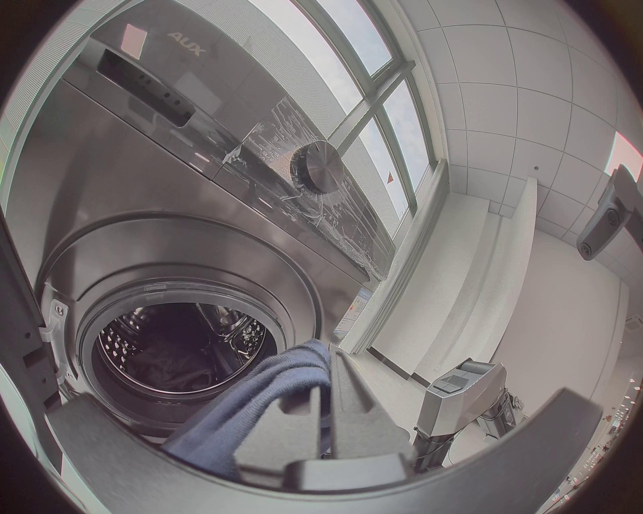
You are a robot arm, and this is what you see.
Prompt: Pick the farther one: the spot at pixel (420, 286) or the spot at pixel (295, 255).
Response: the spot at pixel (420, 286)

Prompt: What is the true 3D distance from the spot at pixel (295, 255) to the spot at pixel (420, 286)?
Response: That's roughly 248 centimeters.

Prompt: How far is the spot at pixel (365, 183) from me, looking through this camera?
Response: Estimated at 137 centimeters.

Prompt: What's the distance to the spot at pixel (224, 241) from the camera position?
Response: It's roughly 16 centimeters from the lens.

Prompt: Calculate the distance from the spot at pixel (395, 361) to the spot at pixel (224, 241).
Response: roughly 261 centimeters

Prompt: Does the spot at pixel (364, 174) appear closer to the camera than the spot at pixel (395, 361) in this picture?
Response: Yes

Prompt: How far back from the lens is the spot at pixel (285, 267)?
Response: It's 21 centimeters away.

